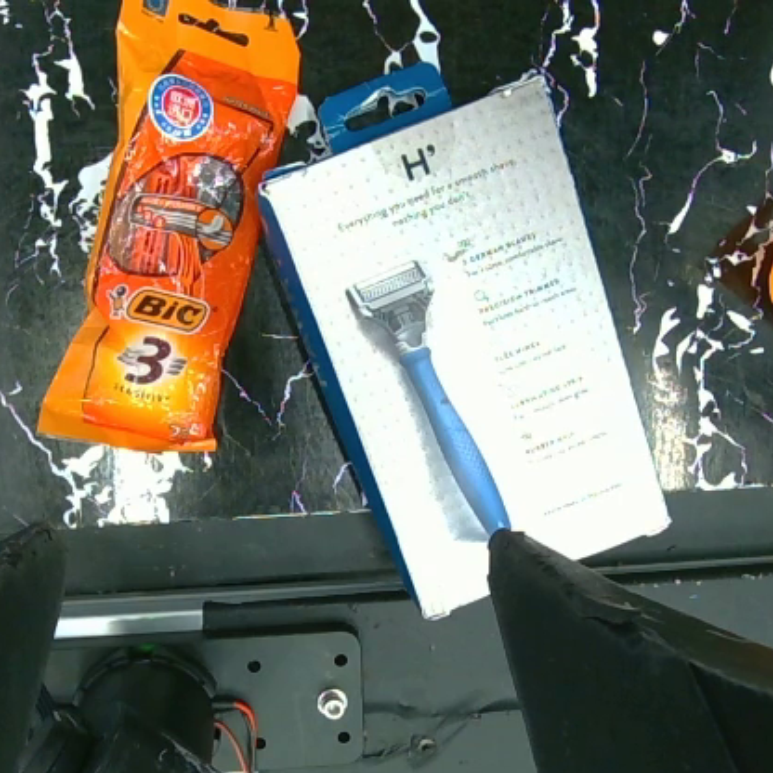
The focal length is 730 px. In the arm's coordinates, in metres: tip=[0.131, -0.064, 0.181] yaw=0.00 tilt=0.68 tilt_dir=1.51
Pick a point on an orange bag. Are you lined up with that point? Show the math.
Orange bag: pixel (207, 69)
Where the gripper would land if lowered straight down: (267, 422)
Offset right in the image ≈ -0.024 m
Offset up in the image ≈ 0.140 m
Image right, in the arm's axes = (cos(yaw), sin(yaw)) = (cos(0.00), sin(0.00)) = (1.000, 0.000)
Image up, in the arm's axes = (-sin(yaw), cos(yaw)) = (0.000, 1.000)
Move = offset right × image right + offset up × image up = -0.024 × (1.000, 0.000) + 0.140 × (0.000, 1.000) = (-0.024, 0.140) m
Target = tip + move = (0.131, -0.064) + (-0.024, 0.140) = (0.107, 0.076) m
Length of the move = √((-0.024)² + 0.140²) = 0.142 m
Lined up (within 0.02 m)? 0.142 ≥ 0.02, so no
